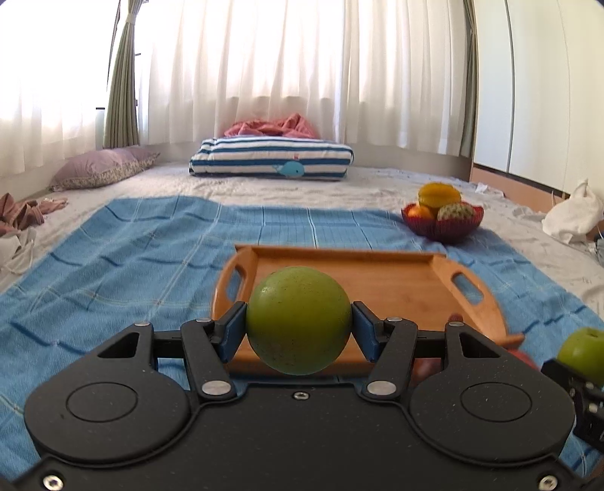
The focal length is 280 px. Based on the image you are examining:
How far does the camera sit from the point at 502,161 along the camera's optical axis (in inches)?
48.20

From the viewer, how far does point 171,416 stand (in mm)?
47

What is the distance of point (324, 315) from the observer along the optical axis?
0.401 ft

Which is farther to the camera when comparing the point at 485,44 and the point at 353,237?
the point at 485,44

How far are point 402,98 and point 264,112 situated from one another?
892 millimetres

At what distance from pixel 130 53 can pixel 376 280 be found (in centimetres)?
187.4

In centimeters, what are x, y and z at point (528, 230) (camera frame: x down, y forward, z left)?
(-2.6, 70.5, -74.8)

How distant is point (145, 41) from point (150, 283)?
6.076 ft

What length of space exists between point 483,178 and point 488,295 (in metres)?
1.481

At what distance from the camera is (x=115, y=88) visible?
1.242 meters

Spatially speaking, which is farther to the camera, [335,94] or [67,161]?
[335,94]

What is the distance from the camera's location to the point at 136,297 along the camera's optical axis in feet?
1.080

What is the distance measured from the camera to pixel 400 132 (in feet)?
5.439

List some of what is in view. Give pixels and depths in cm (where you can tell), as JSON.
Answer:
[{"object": "round green fruit", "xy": [298, 302], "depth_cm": 12.2}, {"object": "red bowl", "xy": [442, 227], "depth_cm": 58.9}, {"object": "yellow star fruit", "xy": [440, 193], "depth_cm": 63.7}, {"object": "striped folded blanket", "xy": [272, 159], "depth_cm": 115.7}, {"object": "wooden tray", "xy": [381, 276], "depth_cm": 43.0}, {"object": "white bag", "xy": [574, 215]}]

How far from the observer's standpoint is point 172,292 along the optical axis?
35.0 cm

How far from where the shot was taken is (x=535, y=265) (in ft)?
1.588

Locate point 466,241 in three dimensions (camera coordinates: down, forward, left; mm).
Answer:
(8, 611, -405)

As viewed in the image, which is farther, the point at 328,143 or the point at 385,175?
the point at 385,175
